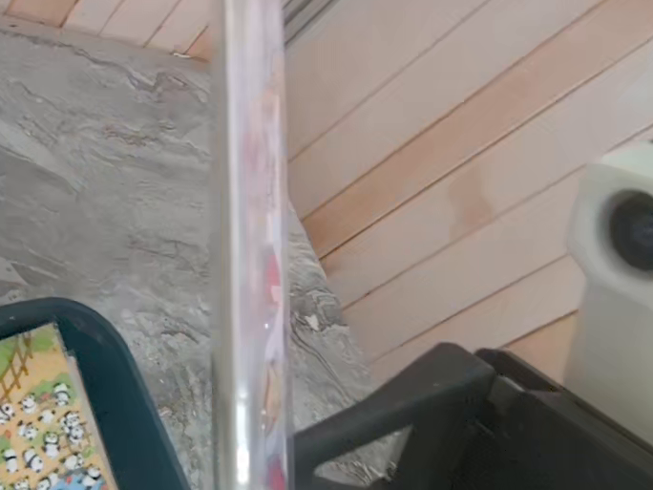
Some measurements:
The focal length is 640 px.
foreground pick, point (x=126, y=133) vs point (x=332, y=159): point (x=126, y=133)
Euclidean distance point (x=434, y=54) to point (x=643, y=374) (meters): 0.61
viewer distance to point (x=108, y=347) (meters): 0.39
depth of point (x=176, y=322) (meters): 0.53
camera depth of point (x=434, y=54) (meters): 0.74
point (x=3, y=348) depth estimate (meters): 0.35
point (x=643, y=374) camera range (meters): 0.18
